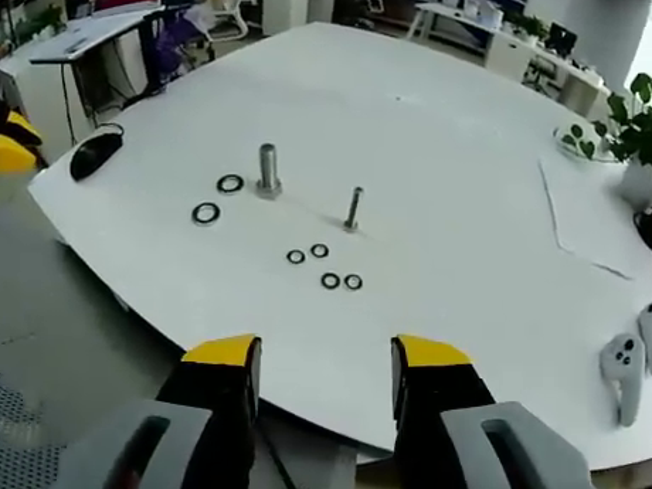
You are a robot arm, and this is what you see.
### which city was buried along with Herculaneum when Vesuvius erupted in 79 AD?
Pompeii

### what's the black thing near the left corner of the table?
looks like a computer mouse

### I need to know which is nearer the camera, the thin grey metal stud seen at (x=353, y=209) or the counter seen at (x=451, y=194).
The thin grey metal stud.

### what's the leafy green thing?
a potted plant

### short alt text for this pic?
Bolts and rings on a white table, gripper in front

